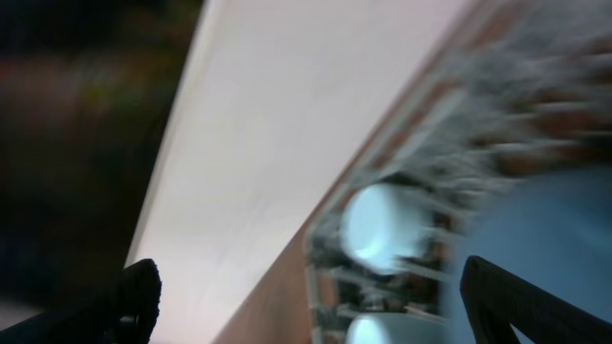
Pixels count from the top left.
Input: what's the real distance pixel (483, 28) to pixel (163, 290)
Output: 1.016 m
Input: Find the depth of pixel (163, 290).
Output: 0.943 m
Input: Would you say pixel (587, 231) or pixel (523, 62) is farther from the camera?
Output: pixel (523, 62)
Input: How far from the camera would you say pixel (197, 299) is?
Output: 0.985 m
